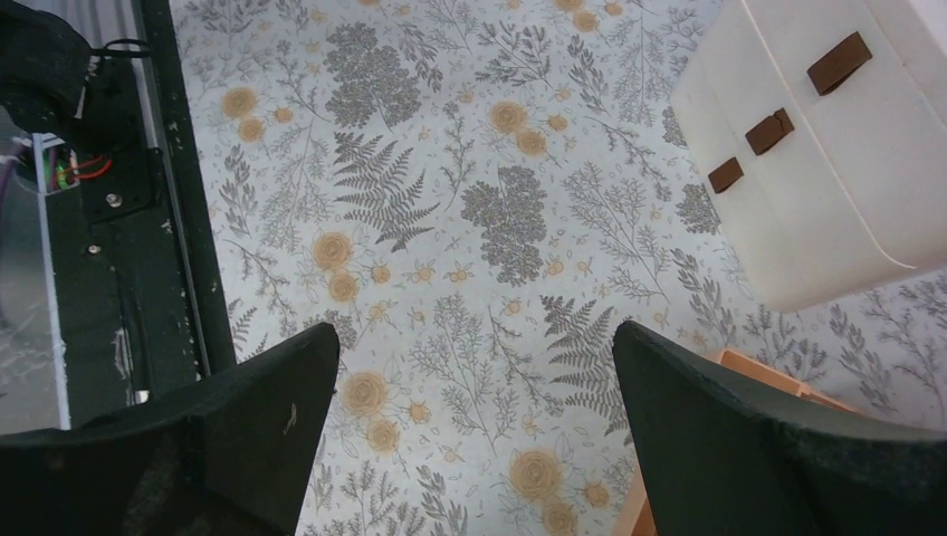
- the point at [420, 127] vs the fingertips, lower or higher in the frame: Higher.
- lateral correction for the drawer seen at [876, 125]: Right.
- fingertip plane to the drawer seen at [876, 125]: 0.184 meters.
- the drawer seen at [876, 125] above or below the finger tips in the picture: Above.
